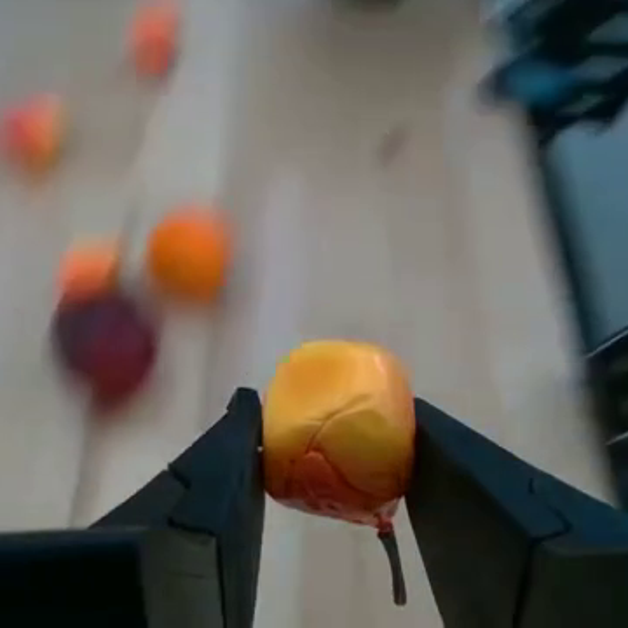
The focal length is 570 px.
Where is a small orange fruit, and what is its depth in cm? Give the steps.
Pixel: (189, 243)
Endpoints: (147, 252), (229, 252)
Size in pixels = 229 - 147 = 82 px
Actual size ≈ 3.7 cm
Depth = focal length * actual size / size in pixels = 570 * 3.7 / 82 = 25.7 cm
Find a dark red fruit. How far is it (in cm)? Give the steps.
Pixel: (107, 339)
Endpoints: (74, 303), (140, 384)
Size in pixels = sqrt((140 - 74)^2 + (384 - 303)^2) = 104 px
Actual size ≈ 4.2 cm
Depth = focal length * actual size / size in pixels = 570 * 4.2 / 104 = 23.0 cm
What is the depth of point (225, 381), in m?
0.258
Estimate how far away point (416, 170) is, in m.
0.333
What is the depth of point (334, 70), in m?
0.371
